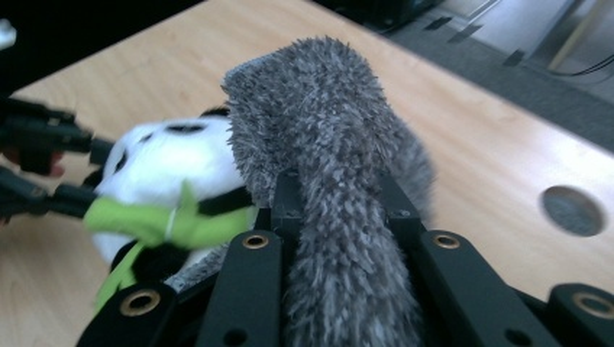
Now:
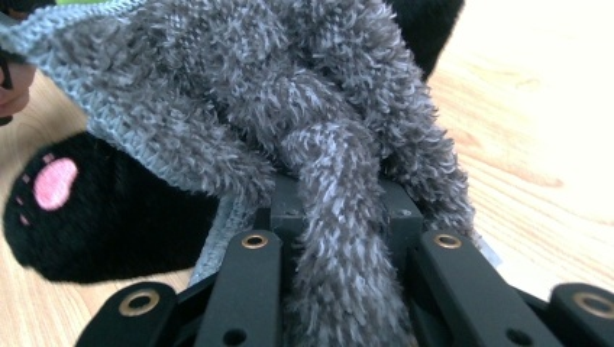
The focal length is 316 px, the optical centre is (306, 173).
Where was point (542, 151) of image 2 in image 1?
hidden
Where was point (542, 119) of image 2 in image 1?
hidden
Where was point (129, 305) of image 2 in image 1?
on the gripper
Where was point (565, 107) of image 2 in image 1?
hidden
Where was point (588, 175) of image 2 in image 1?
out of view
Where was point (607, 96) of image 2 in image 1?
[514, 280]
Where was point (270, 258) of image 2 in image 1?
on the gripper
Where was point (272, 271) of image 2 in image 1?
on the gripper
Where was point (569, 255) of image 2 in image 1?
out of view
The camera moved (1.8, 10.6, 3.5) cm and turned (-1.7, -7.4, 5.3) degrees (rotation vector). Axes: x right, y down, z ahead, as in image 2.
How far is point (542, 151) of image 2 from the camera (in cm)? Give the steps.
In image 1: hidden, so can't triangulate
Depth by eye ≈ 17.8 cm
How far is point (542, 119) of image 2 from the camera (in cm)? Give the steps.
In image 1: hidden, so can't triangulate
Depth by eye ≈ 18.8 cm
